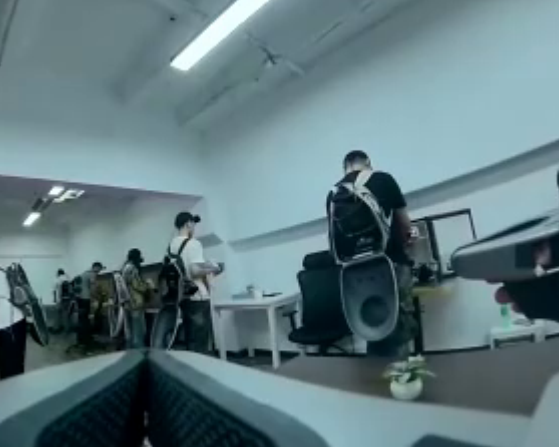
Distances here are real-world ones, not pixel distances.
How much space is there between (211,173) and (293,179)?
3.984ft

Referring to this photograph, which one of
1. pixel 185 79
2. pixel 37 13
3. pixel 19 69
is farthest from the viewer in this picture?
pixel 185 79

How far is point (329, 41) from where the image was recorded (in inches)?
116.90

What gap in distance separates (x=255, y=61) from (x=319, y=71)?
2.264 feet

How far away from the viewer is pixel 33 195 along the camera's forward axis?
363.2cm

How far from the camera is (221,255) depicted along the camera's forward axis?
402.6cm

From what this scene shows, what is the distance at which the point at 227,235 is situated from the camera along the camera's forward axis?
12.899 ft

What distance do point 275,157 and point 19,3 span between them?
2.988 m

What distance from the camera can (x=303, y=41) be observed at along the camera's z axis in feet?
10.032

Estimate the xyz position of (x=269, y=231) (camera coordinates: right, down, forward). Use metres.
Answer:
(-0.110, 0.093, 3.631)

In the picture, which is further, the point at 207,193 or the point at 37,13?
the point at 207,193

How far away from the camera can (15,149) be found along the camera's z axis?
192.8 centimetres

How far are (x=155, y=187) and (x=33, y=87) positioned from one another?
1.765 m

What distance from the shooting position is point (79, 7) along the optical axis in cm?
182.3

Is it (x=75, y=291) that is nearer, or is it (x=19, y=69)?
(x=19, y=69)

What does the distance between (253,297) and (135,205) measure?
2886 millimetres

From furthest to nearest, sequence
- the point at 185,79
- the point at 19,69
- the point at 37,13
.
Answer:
the point at 185,79 > the point at 19,69 > the point at 37,13

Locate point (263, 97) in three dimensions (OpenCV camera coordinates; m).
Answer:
(-0.122, -1.501, 3.571)

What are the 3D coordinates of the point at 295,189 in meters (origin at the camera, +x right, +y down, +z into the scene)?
(0.179, -0.366, 3.438)

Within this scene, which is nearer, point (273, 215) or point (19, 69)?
point (19, 69)

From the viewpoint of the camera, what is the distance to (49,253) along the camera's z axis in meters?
3.915

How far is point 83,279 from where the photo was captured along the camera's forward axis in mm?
4399

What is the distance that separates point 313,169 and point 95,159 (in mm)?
2303
